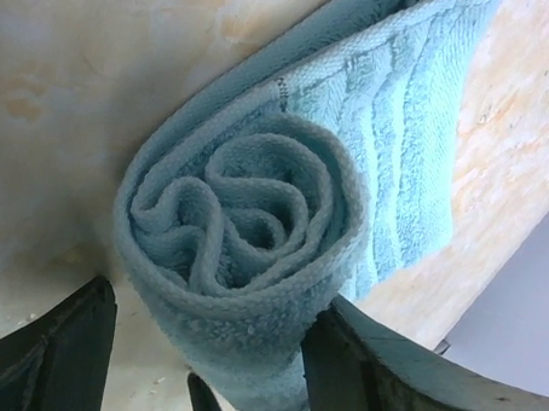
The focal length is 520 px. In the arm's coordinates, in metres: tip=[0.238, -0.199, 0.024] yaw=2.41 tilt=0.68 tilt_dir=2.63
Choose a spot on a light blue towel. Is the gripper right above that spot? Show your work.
Light blue towel: pixel (284, 197)
Spot straight below the gripper: (202, 289)
Offset right in the image ≈ 0.013 m
Offset up in the image ≈ 0.036 m
Image right, in the arm's axes = (cos(yaw), sin(yaw)) = (cos(2.41), sin(2.41)) = (-0.744, 0.668)
Image up, in the arm's axes = (-sin(yaw), cos(yaw)) = (-0.668, -0.744)
Move = offset right · image right + offset up · image up = 0.013 · (-0.744, 0.668) + 0.036 · (-0.668, -0.744) = (-0.034, -0.018) m
Target = tip + move = (0.238, -0.199) + (-0.034, -0.018) = (0.204, -0.217) m
Length of the move = √((-0.034)² + (-0.018)²) = 0.038 m
Lined up (within 0.02 m)? 0.038 ≥ 0.02, so no
